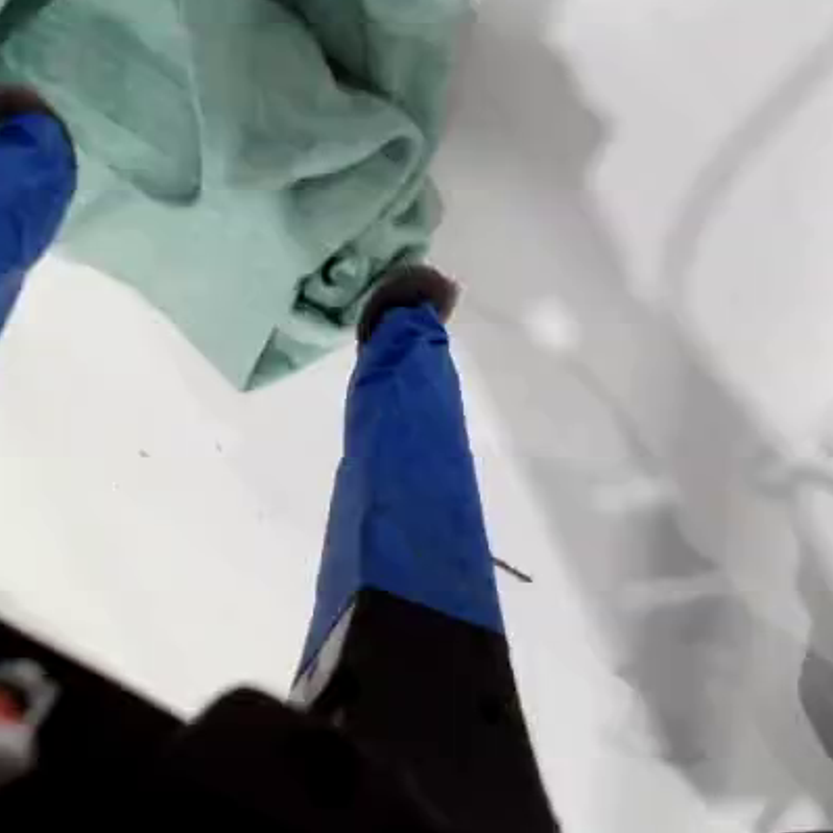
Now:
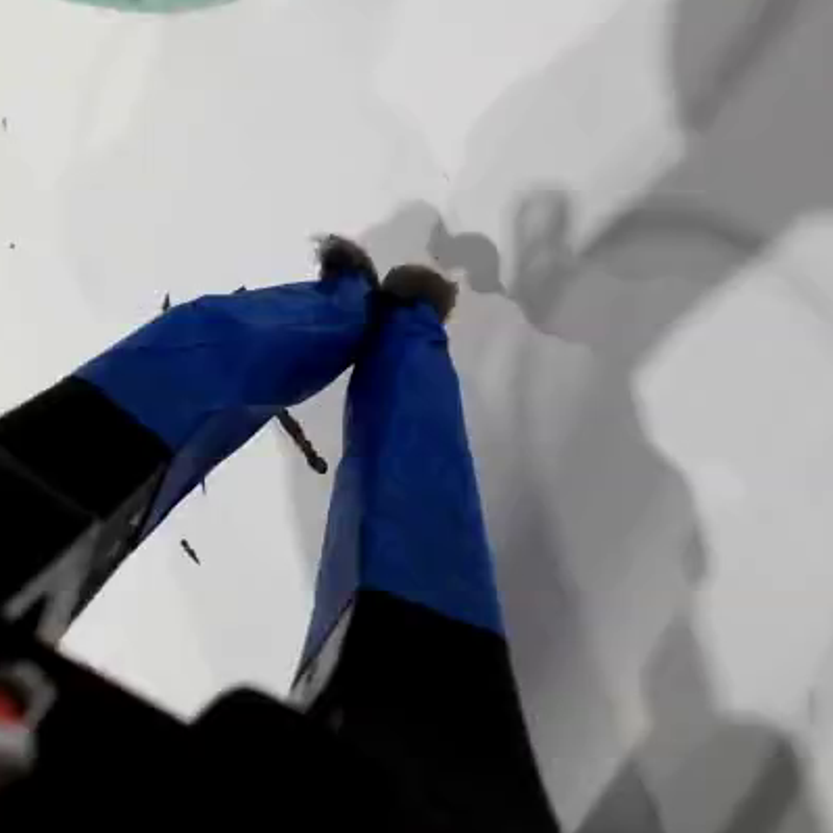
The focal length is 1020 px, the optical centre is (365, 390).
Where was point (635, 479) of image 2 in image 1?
[747, 449]
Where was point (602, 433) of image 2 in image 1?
[716, 432]
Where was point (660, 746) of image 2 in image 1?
out of view
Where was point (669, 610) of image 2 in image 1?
[802, 513]
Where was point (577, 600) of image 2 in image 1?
[747, 532]
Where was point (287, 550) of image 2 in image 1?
[556, 584]
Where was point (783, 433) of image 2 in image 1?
[815, 389]
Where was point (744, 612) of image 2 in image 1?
out of view
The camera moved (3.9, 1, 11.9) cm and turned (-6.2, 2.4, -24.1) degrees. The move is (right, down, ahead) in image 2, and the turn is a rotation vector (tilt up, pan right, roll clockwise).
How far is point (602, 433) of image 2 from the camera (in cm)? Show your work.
Same point in image 1: (716, 432)
Lens distortion: small
Corrected for the turn = (716, 432) rotated by (6.2, -2.4, 24.1) degrees = (644, 453)
Disparity in x = 644 - 602 = 42 px
Pixels from centre = 644 - 365 = 279 px
Depth = (focal length × move right - pixels from centre × move ahead) / disparity = (1020 × 3.9 - 279 × 11.9) / 42 = (3978 - 3320.1) / 42 = 657.9 / 42 = 15.7 cm
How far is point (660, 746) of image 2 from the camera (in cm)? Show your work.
Same point in image 1: out of view, so can't triangulate
Depth by eye ≈ 17.0 cm
